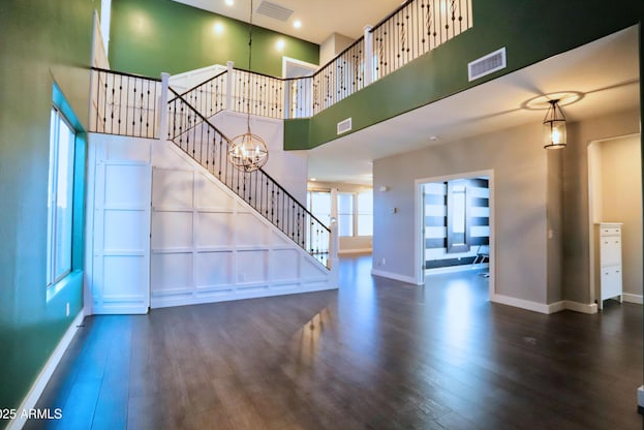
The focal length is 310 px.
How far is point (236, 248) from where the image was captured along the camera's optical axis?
5170 millimetres

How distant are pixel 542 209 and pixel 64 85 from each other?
6.07 m

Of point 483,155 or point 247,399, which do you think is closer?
point 247,399

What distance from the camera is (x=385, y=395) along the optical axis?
233cm

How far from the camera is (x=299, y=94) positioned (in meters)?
8.16

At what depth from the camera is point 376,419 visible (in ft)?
6.74

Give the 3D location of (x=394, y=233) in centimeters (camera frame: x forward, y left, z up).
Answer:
(696, -162, -40)

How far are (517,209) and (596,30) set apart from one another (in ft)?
9.50

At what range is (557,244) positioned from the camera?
15.5 feet

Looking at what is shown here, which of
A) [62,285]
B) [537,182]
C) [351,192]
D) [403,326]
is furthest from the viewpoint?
[351,192]

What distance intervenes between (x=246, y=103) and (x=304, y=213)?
10.3ft

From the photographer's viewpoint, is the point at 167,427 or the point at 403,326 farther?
the point at 403,326

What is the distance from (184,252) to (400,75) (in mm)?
4115

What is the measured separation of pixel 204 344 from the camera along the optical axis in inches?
129

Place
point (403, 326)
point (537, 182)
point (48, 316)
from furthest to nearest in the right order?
point (537, 182) → point (403, 326) → point (48, 316)

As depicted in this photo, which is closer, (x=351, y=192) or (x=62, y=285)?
(x=62, y=285)

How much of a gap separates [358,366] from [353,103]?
4019 mm

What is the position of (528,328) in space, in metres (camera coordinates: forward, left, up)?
(3.88, -2.56, -1.40)

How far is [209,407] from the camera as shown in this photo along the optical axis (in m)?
2.17

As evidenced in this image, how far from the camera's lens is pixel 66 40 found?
3.03m

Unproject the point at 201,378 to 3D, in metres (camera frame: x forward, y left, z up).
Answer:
(2.56, 1.00, -1.36)

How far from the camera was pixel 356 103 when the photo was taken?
16.8 feet

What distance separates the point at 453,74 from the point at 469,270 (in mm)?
6165
